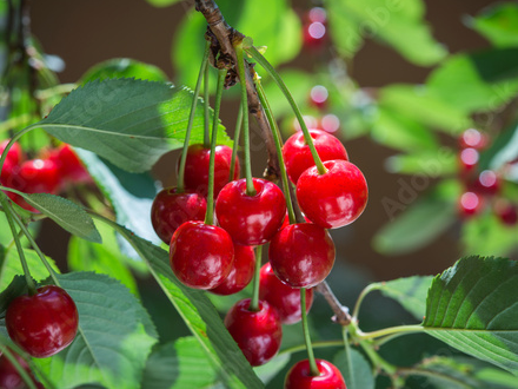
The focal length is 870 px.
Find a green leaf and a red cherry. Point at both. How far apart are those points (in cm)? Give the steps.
Green leaf: pixel (126, 122), depth ≈ 27.4 cm
Red cherry: pixel (332, 193), depth ≈ 24.4 cm
Difference across the image ≈ 6.6 cm
Depth difference = 27.4 - 24.4 = 3.0 cm
Total distance = √(difference across the image² + depth difference²) = √(6.6² + 3.0²) = 7.2 cm
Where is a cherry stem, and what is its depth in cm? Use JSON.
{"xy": [213, 147], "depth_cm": 25.2}
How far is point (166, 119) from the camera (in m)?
0.28
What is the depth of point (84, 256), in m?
0.40
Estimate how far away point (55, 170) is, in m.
0.37
